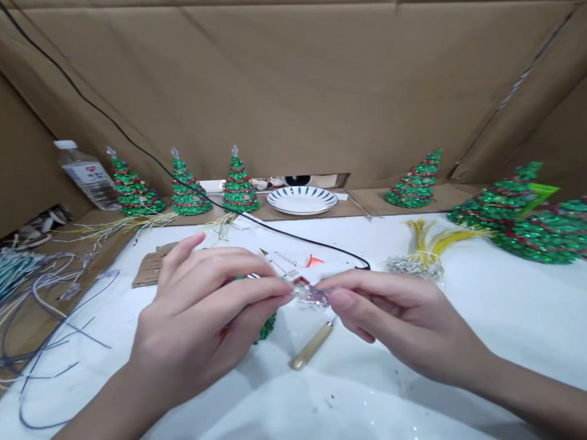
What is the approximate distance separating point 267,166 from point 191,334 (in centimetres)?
53.8

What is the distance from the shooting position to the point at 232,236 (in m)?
0.391

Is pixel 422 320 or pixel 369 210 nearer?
pixel 422 320

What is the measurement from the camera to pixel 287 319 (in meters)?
0.245

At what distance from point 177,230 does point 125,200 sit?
16.4 cm

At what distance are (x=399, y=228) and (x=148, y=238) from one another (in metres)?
0.535

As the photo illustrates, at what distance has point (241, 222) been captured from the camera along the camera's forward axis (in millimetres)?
434

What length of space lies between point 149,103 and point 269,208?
39.0 cm

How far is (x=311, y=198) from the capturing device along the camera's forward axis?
20.79 inches

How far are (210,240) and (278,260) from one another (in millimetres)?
159

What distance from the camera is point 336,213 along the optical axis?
492 millimetres

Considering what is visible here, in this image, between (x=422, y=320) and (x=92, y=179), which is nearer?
(x=422, y=320)

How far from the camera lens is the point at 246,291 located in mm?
95

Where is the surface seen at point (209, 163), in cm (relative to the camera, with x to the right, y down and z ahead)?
(-22.2, -19.8, 48.5)

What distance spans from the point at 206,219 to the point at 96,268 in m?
0.233

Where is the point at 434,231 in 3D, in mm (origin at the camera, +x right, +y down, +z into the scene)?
(266, 29, 404)

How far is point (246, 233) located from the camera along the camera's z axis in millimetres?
403

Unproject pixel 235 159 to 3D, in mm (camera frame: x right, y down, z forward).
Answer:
(-127, -174, 407)

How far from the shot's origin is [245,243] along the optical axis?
14.58 inches

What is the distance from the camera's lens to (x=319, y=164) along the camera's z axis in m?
0.555
